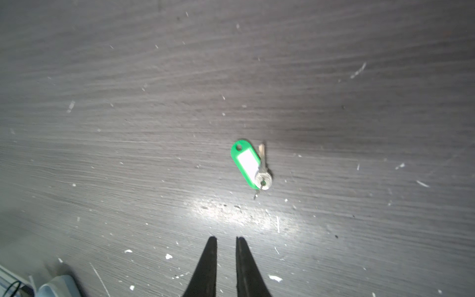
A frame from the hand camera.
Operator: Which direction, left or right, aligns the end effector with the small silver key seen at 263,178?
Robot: right
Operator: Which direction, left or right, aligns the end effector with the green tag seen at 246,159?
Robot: right
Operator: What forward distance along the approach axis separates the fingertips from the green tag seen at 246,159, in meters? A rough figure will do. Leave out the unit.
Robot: 0.08
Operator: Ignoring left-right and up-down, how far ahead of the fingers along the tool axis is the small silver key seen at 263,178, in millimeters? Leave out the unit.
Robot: 67
